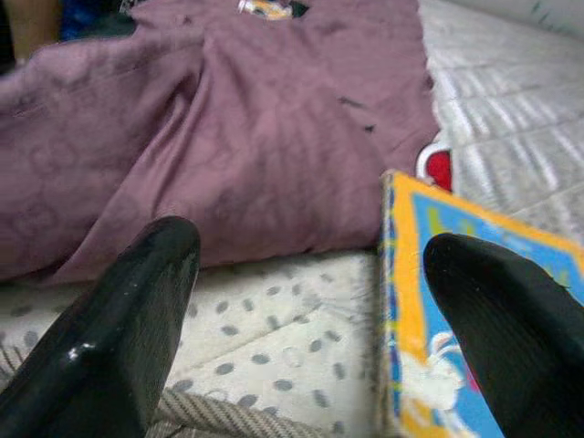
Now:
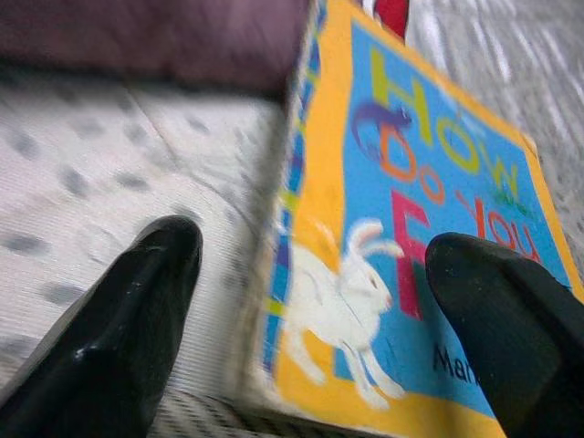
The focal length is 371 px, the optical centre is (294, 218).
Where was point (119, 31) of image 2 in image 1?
[289, 240]
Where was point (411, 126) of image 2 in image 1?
hidden
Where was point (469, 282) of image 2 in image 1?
on the gripper
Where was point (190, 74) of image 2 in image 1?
[320, 249]
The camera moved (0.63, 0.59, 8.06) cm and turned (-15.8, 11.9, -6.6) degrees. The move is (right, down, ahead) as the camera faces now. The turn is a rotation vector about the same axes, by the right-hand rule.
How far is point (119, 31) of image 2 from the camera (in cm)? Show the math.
In image 1: (289, 240)
Lens distortion: small
Without the rotation = (289, 240) rotated by (15.8, -11.9, 6.6) degrees = (213, 130)
Parallax in y = 130 - 31 = 99 px
Pixels from centre = 130 - 218 = -88 px
Depth = (focal length · move down - pixels from centre · move ahead) / parallax = (371 · 0.59 - (-88) · 8.06) / 99 = (218.89 - (-709.28)) / 99 = 928.17 / 99 = 9.4 cm
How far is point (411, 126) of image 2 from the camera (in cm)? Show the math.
In image 1: hidden, so can't triangulate
Estimated depth ≈ 15.0 cm
